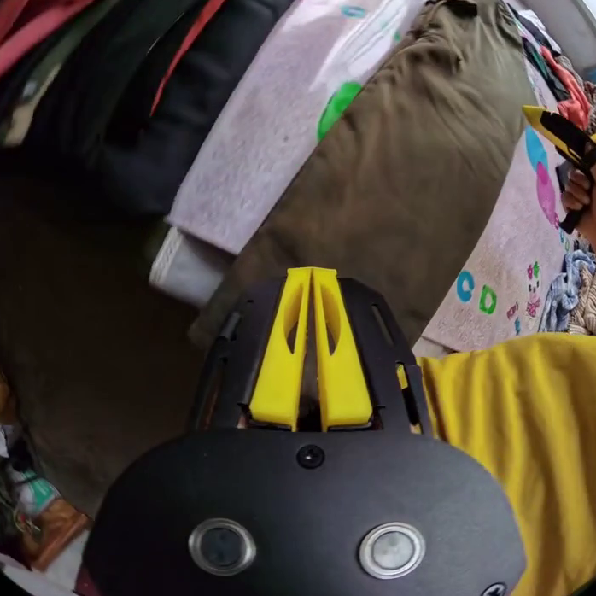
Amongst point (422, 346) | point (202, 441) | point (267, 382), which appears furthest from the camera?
point (422, 346)

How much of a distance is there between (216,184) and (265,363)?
0.19 meters

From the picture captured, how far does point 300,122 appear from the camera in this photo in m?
0.20

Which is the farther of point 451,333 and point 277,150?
point 451,333

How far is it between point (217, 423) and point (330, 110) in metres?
0.28

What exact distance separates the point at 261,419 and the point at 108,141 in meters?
0.25

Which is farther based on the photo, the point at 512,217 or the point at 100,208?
the point at 512,217

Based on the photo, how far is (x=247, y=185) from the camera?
0.20m

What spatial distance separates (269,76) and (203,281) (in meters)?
0.24

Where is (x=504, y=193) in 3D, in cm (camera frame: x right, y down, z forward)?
(37.7, -18.2, 30.9)

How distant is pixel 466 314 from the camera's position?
309mm

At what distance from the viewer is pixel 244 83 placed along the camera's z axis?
0.20m

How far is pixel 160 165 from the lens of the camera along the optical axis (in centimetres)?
17.7

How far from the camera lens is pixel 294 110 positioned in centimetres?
20.0

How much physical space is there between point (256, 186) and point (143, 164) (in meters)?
0.11

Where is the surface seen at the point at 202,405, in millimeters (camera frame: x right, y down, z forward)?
(-29, 33, 67)

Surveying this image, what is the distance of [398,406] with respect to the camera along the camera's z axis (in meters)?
0.06

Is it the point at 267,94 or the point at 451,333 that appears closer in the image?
the point at 267,94

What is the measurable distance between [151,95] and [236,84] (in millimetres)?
99

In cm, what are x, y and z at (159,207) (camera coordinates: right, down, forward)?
(-12.7, -7.9, 18.7)

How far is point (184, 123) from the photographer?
0.18 metres

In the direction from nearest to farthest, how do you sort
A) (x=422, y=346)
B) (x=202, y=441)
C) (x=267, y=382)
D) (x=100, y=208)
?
1. (x=202, y=441)
2. (x=267, y=382)
3. (x=100, y=208)
4. (x=422, y=346)

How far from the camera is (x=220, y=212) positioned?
0.21 m
